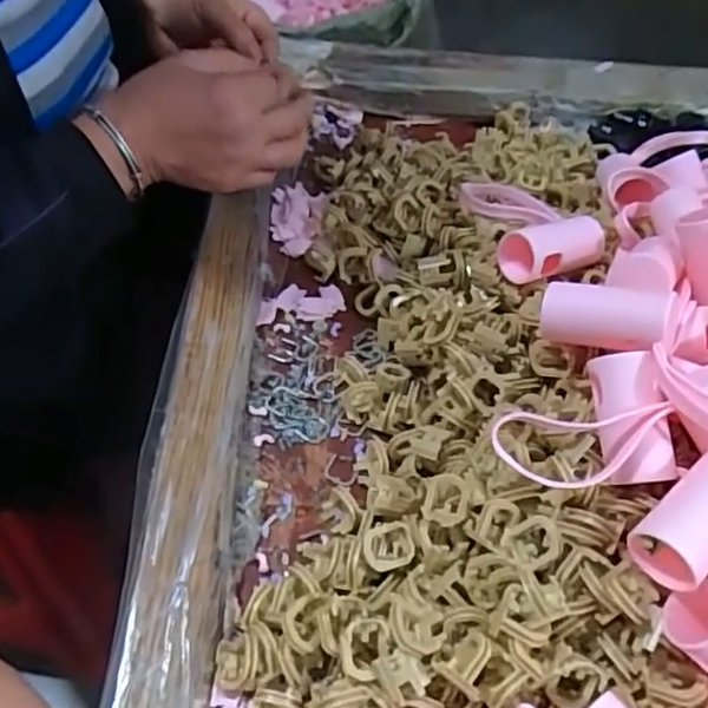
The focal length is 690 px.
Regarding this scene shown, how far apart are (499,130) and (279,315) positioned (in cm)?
28.0

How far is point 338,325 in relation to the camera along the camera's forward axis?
1.535 ft

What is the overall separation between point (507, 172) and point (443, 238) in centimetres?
9.7

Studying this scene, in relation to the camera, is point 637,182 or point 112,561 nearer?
point 637,182

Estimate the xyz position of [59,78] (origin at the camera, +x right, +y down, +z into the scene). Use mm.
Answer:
(-198, -185, 467)

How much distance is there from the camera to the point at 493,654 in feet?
0.992

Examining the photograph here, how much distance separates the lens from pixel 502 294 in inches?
16.76

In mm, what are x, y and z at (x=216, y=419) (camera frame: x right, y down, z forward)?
(-79, 38, 399)

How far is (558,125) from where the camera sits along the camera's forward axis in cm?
61.1

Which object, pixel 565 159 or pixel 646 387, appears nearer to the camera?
pixel 646 387

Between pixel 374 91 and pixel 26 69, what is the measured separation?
0.292 meters

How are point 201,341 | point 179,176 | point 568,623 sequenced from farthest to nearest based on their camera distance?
point 179,176
point 201,341
point 568,623

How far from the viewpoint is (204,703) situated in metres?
0.312

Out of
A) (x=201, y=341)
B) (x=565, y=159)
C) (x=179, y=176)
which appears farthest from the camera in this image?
(x=565, y=159)

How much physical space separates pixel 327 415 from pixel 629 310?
18.3 cm

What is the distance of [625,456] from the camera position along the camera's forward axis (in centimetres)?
31.2

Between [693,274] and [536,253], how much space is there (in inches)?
3.39

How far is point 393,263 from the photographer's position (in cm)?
47.7

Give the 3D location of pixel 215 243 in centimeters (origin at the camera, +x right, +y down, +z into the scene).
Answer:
(-9.7, -7.7, 48.7)

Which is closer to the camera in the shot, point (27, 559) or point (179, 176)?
point (179, 176)

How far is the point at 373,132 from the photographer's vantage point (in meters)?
0.585

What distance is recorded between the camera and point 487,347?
39.8cm

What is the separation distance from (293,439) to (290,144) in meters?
0.215
